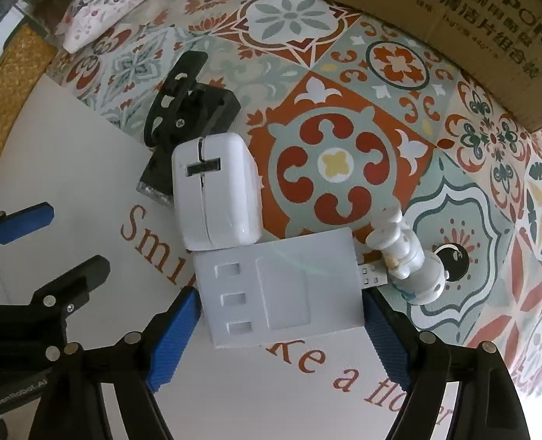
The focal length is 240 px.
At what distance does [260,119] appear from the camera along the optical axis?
0.131 meters

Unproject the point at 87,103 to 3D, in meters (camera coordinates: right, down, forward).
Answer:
(-0.169, -0.107, 0.152)

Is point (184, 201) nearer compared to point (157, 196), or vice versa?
point (184, 201)

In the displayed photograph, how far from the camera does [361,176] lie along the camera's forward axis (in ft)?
0.397

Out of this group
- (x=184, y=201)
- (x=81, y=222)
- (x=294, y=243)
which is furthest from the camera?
(x=81, y=222)

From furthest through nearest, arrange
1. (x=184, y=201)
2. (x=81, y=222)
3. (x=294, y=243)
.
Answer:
(x=81, y=222) > (x=294, y=243) > (x=184, y=201)

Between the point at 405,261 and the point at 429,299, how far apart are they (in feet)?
0.086

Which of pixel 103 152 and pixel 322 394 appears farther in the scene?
pixel 103 152

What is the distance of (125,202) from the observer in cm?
13.5

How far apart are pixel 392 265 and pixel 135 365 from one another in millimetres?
103

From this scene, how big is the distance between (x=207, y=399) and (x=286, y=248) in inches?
4.46

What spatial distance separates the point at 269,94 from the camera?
0.434 ft

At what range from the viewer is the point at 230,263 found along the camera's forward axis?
4.18 inches

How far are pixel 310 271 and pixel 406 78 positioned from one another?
5.68 inches

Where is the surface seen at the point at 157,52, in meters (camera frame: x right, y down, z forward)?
(-0.096, -0.141, 0.148)

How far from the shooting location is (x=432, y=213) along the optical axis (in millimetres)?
115

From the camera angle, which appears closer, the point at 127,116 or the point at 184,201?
the point at 184,201

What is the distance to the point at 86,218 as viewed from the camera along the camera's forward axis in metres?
0.139

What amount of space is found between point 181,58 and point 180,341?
0.411 feet

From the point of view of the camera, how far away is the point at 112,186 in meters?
0.138

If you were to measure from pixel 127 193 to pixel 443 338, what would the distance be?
22.2 cm

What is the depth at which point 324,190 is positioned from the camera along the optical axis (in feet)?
0.402

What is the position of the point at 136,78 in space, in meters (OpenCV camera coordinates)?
(-0.109, -0.115, 0.147)
